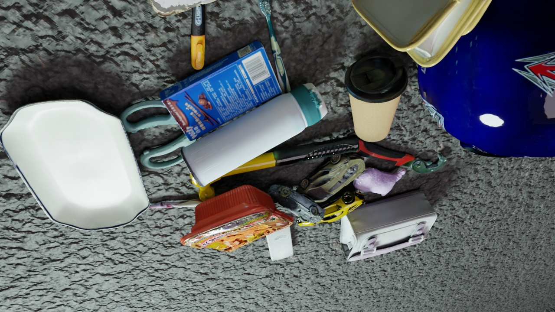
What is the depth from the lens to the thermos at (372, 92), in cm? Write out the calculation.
Edges: (376, 54), (376, 142)
Real size across the line of sight: about 13.9 cm
Apparent size = 142 - 54 = 88 px
Focal length: about 400 px
Distance from the camera = focal length * real size / apparent size = 400 * 13.9 / 88 = 63.2 cm
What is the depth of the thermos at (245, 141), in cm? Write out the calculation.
Edges: (189, 169), (321, 96)
Real size across the line of sight: about 22.9 cm
Apparent size = sqrt((321 - 189)^2 + (169 - 96)^2) = 151 px
Distance from the camera = focal length * real size / apparent size = 400 * 22.9 / 151 = 60.7 cm
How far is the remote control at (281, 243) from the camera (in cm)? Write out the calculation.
Edges: (277, 230), (283, 258)
Real size across the line of sight: about 6.5 cm
Apparent size = sqrt((283 - 277)^2 + (258 - 230)^2) = 29 px
Distance from the camera = focal length * real size / apparent size = 400 * 6.5 / 29 = 89.7 cm
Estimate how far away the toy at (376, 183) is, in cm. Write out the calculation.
Edges: (353, 183), (405, 169)
Real size across the line of sight: about 11.3 cm
Apparent size = sqrt((405 - 353)^2 + (183 - 169)^2) = 54 px
Distance from the camera = focal length * real size / apparent size = 400 * 11.3 / 54 = 83.7 cm
